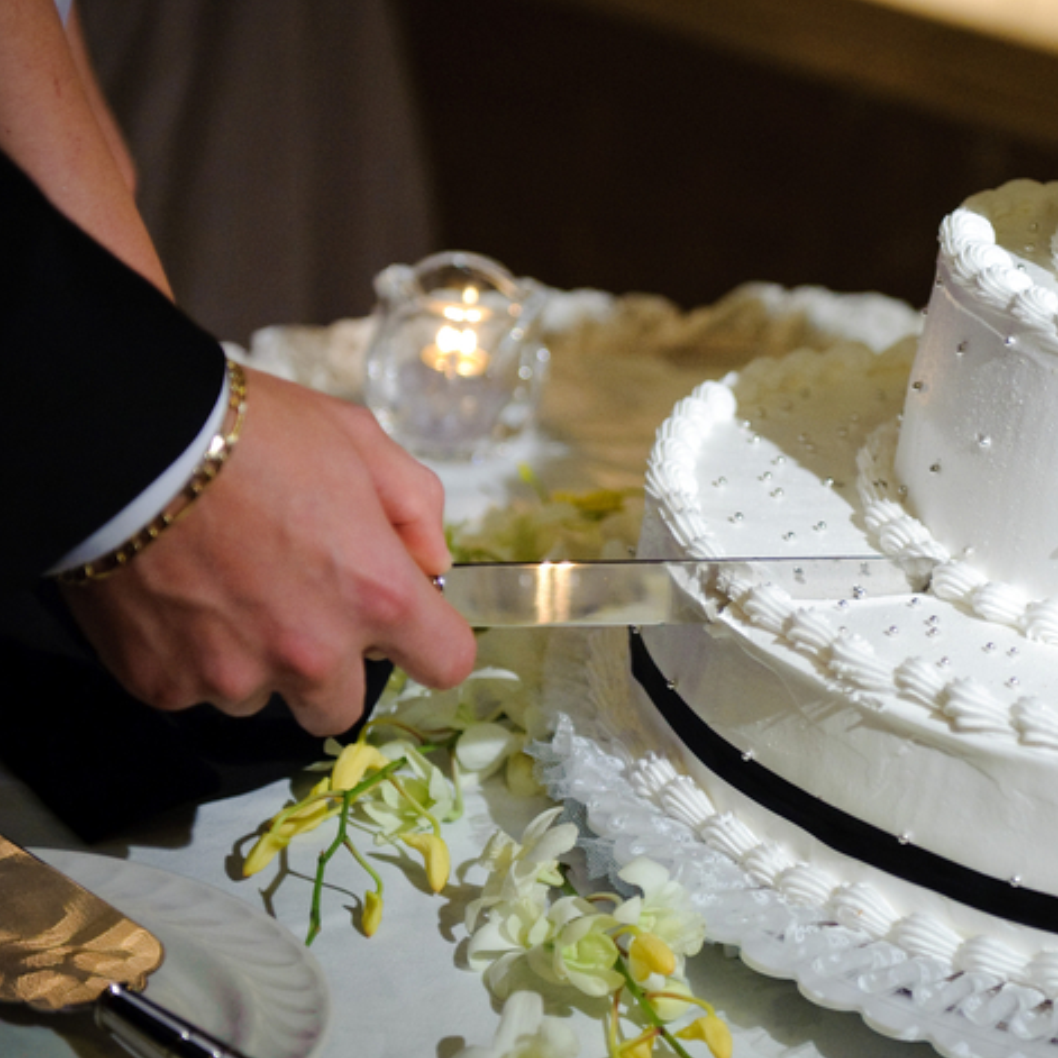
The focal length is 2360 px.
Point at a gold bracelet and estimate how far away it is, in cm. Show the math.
Position in the image: (183, 495)
Edge pixels: (77, 585), (245, 371)
Apparent size = √((245 − 77)² + (585 − 371)²) = 272 px
Real size ≈ 7.7 cm
Distance from the camera = focal length × real size ÷ apparent size = 2360 × 7.7 ÷ 272 = 66.8 cm
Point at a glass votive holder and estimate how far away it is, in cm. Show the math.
Position in the image: (454, 356)
Edge pixels: (445, 459), (463, 252)
Apparent size = √((463 − 445)² + (459 − 252)²) = 208 px
Real size ≈ 9.8 cm
Distance from the camera = focal length × real size ÷ apparent size = 2360 × 9.8 ÷ 208 = 111.2 cm
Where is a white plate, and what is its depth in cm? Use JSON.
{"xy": [28, 1045], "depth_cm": 67.6}
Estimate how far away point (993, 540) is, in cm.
79.4
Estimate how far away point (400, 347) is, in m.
1.106
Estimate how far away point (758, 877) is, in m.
0.794
